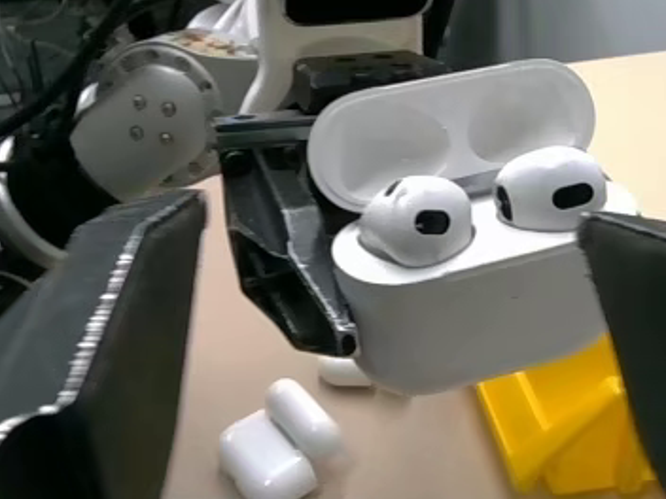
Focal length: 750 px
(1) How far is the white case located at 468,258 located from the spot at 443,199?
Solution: The distance is about 0.01 meters.
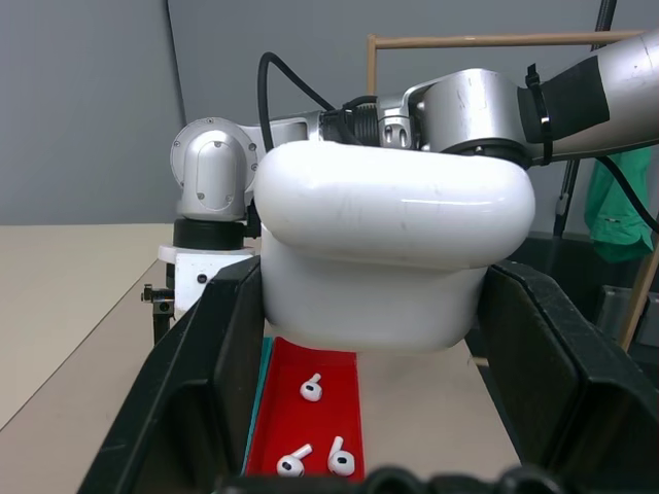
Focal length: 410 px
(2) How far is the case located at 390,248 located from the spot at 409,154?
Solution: The distance is about 0.02 meters.
